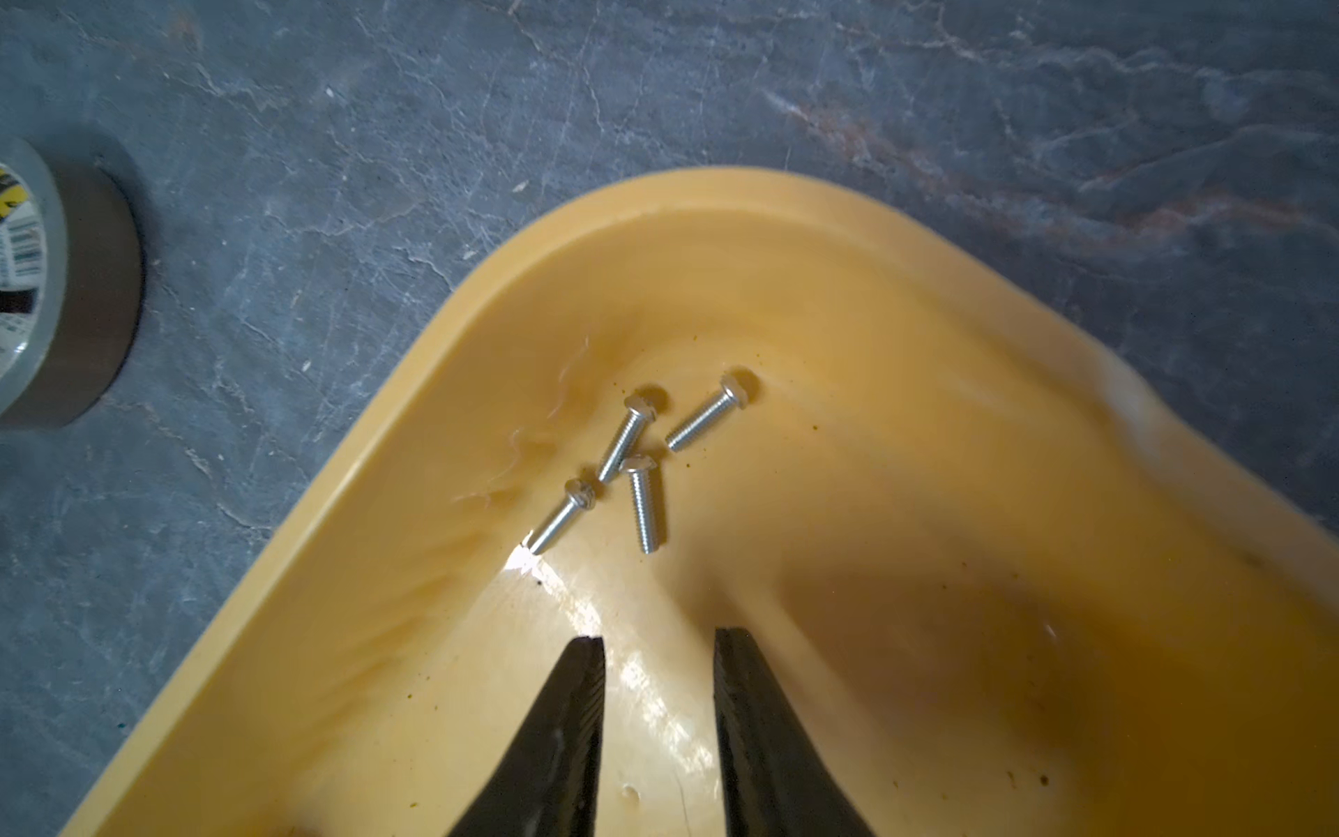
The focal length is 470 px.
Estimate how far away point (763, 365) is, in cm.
12.2
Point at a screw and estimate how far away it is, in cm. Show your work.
Pixel: (732, 396)
Edges: (679, 451), (740, 384)
Size in the image = sqrt((740 - 679)**2 + (451 - 384)**2) = 91 px
Real size ~ 2.3 cm
Depth = focal length * real size / size in the image = 470 * 2.3 / 91 = 11.9 cm
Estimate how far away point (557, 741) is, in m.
0.068
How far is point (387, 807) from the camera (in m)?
0.139
